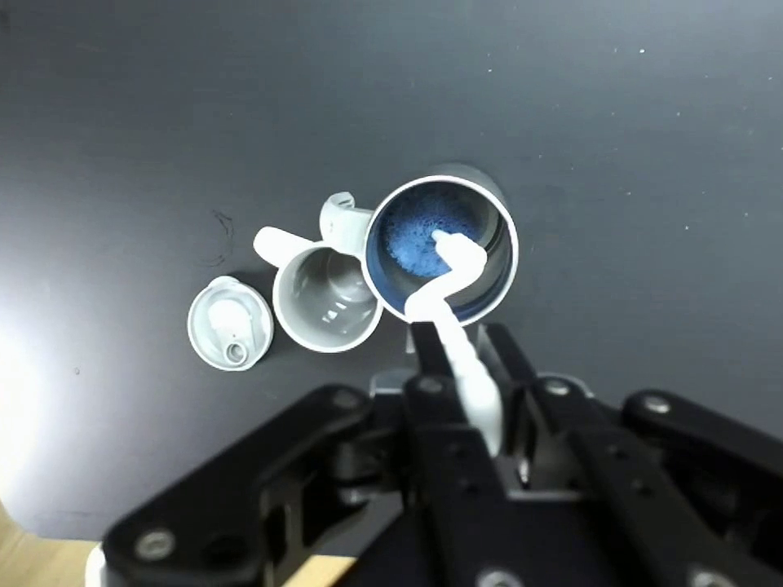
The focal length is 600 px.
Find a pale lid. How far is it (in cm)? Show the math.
Pixel: (230, 326)
Edges: (198, 294), (261, 357)
Apparent span = √((261 - 198)² + (357 - 294)²) = 89 px
Real span ≈ 8.8 cm
Distance = focal length × real span / apparent span = 600 × 8.8 / 89 = 59.3 cm
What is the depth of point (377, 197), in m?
0.555
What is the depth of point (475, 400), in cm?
14.0
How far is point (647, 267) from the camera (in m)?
0.527
